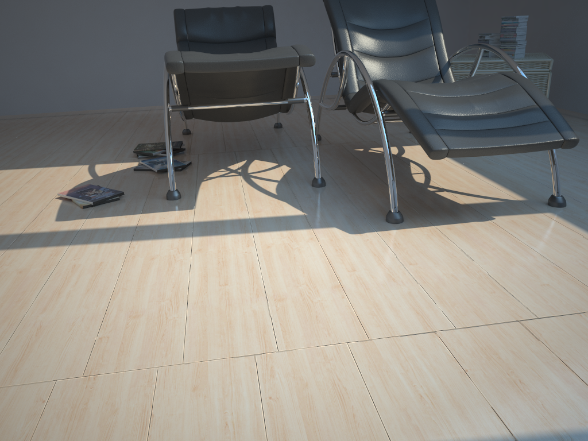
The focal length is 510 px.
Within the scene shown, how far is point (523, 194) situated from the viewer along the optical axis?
244cm

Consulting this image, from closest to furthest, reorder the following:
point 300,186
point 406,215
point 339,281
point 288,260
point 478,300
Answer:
point 478,300 < point 339,281 < point 288,260 < point 406,215 < point 300,186

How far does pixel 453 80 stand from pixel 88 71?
3.93 m

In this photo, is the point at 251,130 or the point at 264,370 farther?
the point at 251,130

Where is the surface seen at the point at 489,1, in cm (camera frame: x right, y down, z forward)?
(204, -229, 532)

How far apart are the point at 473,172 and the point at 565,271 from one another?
121cm

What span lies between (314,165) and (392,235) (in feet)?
2.62

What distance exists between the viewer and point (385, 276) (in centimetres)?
172

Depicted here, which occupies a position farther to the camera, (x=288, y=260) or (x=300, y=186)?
(x=300, y=186)

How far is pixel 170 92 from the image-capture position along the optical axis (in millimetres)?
5546

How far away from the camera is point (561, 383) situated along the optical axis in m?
1.19

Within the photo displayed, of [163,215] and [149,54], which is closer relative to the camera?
[163,215]

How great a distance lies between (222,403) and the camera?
3.86 ft

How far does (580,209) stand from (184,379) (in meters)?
1.87

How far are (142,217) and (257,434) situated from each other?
59.2 inches

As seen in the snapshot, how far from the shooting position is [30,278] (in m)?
1.82

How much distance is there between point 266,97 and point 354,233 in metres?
1.29

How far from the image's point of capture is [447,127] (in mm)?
2046

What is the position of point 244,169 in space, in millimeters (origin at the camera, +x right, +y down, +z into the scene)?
(-298, -308, 3089)

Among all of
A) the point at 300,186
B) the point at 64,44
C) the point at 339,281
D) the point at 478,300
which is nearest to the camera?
the point at 478,300

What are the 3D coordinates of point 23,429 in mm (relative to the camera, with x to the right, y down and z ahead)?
(-597, 462, 1123)

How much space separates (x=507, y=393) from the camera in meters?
1.17

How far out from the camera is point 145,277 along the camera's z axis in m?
1.80
